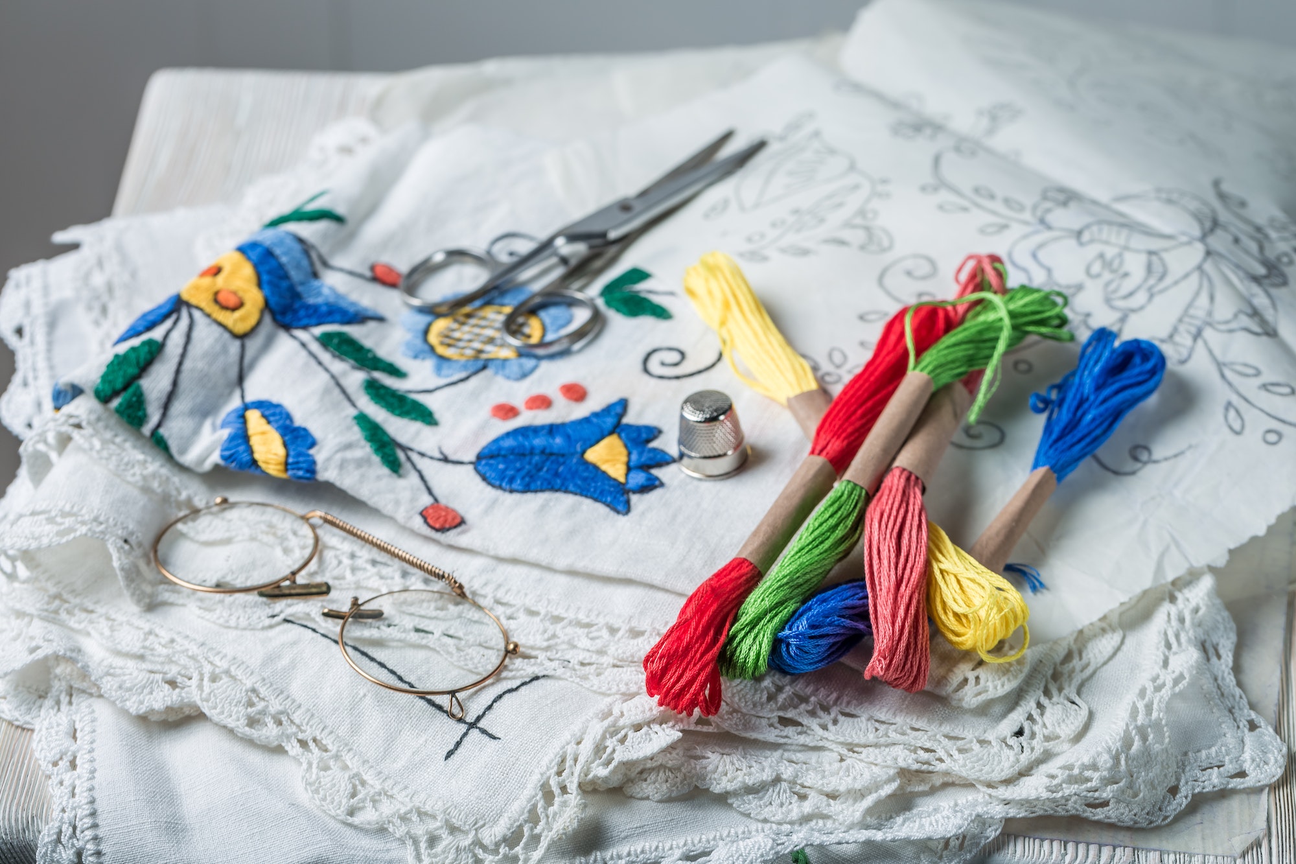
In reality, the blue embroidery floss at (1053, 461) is 2.3 centimeters wide.
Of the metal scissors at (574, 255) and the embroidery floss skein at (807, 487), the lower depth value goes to the embroidery floss skein.
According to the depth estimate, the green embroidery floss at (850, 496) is 39.6 centimeters from the camera.
